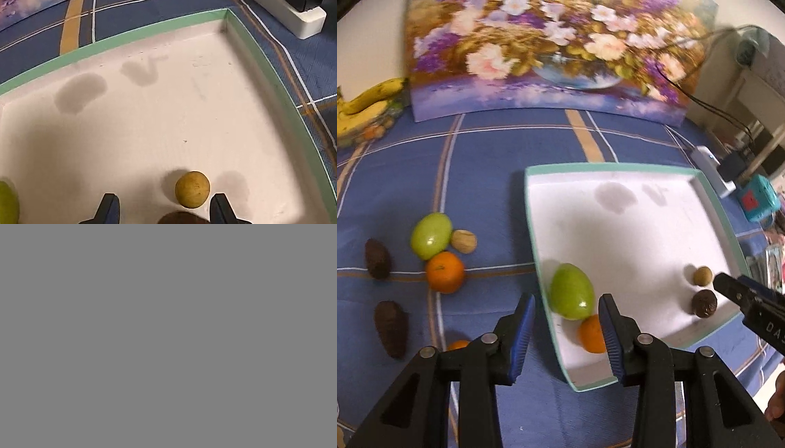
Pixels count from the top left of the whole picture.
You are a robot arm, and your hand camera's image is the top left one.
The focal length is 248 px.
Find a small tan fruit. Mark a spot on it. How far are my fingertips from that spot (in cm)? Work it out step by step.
Where the fingertips would meet: at (164, 204), depth ≈ 12.9 cm
Small tan fruit: at (192, 189), depth ≈ 16.6 cm
Ahead = object depth - fingertip depth = 16.6 - 12.9 = 3.7 cm
Right of the fingertips ≈ 1.9 cm
Down from the fingertips ≈ -0.1 cm
Total distance = √(ahead² + right² + down²) = √(3.7² + 1.9² + (-0.1)²) = 4.2 cm
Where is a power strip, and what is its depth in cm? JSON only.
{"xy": [284, 5], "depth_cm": 23.7}
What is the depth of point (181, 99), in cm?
22.2
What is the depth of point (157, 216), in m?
0.182
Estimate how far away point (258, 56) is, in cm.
20.5
